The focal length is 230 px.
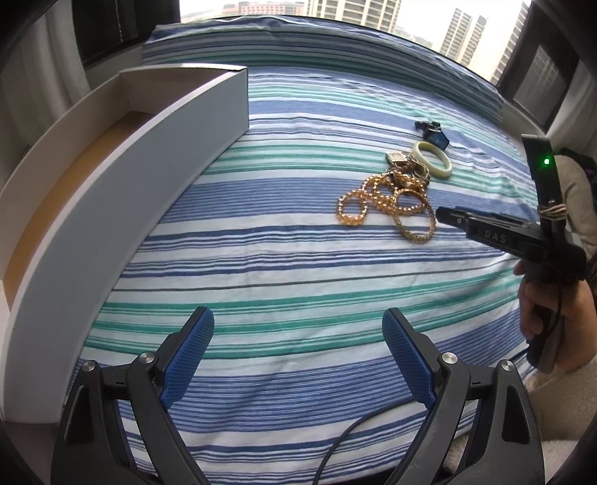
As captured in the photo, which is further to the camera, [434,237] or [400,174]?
[400,174]

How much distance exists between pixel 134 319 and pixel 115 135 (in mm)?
345

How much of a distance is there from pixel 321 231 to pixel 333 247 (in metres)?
0.021

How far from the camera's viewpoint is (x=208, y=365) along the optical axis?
16.1cm

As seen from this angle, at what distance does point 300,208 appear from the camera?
0.791 ft

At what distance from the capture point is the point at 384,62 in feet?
1.455

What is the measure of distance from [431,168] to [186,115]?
0.336 m

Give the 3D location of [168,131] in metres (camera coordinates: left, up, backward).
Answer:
(0.117, 0.106, -0.169)

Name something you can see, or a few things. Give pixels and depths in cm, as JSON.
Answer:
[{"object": "long white open box", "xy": [123, 179], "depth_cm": 14.7}]

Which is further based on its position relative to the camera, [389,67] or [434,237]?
[389,67]

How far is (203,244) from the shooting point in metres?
0.212

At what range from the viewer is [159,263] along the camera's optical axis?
0.646 feet

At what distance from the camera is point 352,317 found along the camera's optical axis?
7.62 inches

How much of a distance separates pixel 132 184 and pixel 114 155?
0.035 metres

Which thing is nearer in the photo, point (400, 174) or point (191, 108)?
point (191, 108)

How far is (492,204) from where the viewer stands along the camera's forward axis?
0.293 metres

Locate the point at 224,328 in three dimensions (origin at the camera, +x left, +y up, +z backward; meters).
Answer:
(0.060, -0.069, -0.178)

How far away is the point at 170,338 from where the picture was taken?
81 millimetres
